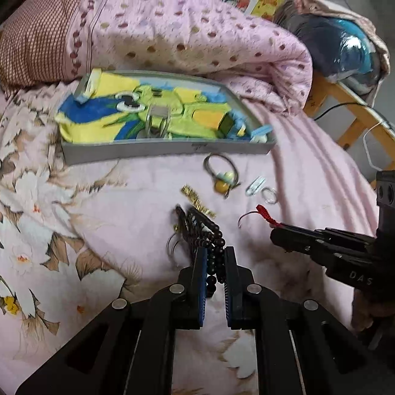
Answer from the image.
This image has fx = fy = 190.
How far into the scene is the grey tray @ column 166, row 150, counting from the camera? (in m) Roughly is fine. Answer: ~0.24 m
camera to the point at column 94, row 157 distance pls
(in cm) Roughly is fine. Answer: ~20 cm
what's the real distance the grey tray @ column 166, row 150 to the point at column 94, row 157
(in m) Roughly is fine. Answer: ~0.09 m
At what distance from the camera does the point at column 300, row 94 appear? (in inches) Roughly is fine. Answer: ~17 in
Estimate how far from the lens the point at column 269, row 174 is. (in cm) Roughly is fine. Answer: ~30 cm
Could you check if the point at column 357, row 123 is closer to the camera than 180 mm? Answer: nope
